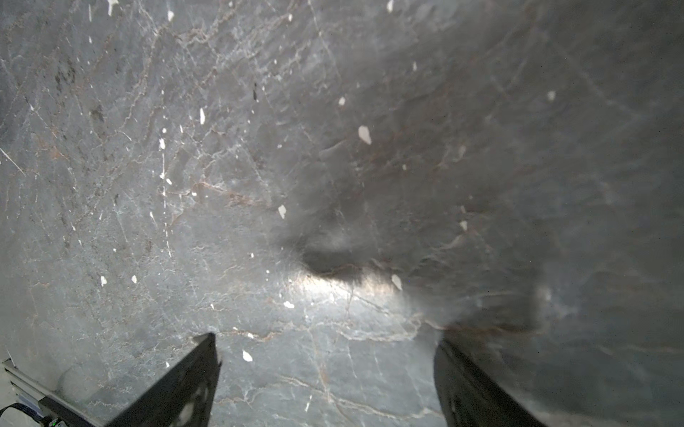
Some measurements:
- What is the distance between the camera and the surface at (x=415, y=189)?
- 88 millimetres.
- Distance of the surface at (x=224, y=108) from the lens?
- 114 millimetres.
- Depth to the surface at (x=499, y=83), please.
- 71 millimetres.
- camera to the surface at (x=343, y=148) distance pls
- 95 millimetres.
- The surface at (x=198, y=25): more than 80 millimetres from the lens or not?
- Yes.
